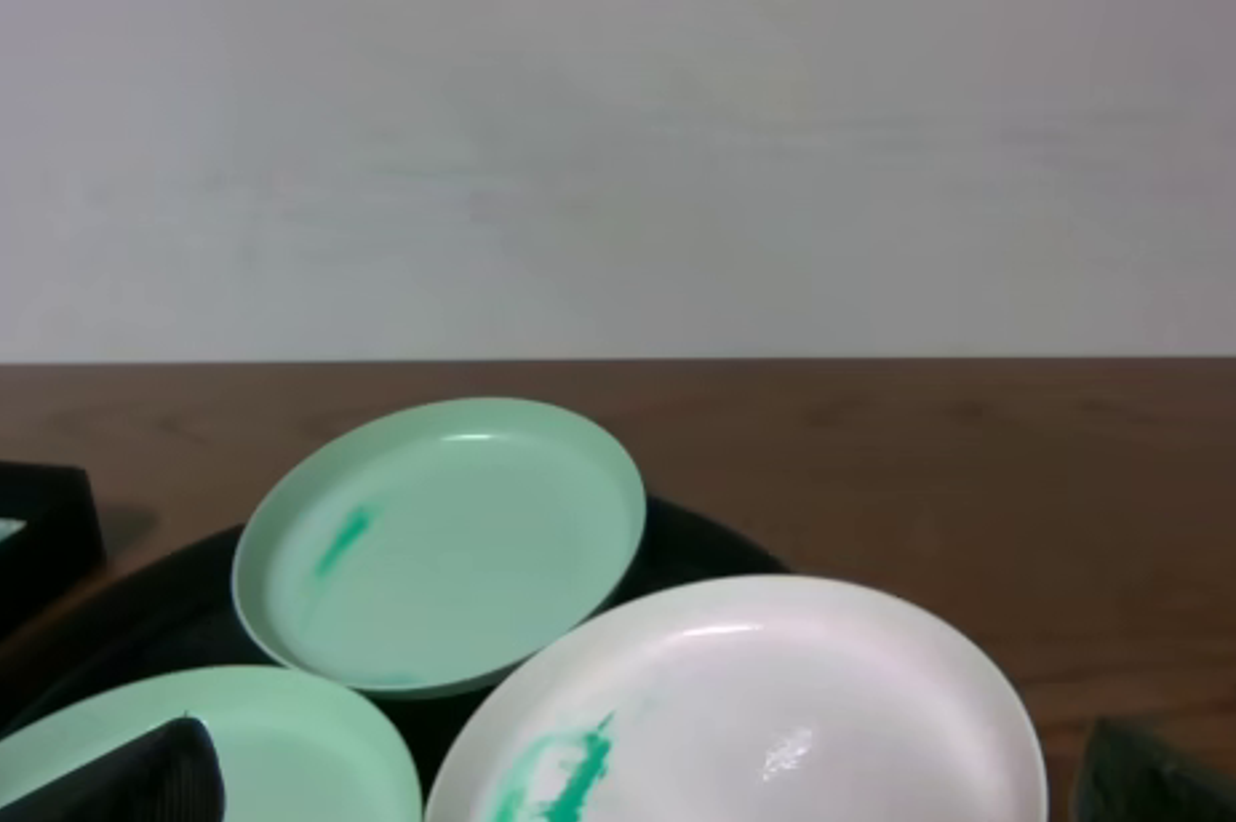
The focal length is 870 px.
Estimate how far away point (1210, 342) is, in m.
0.55
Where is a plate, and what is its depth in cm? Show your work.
Location: (738, 785)
Edges: (441, 768), (1042, 768)
Apparent span = 1042 − 441 = 601 px
True span ≈ 18.6 cm
Depth = focal length × true span / apparent span = 870 × 18.6 / 601 = 26.9 cm
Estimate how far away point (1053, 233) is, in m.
0.53
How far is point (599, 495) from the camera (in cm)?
40.3
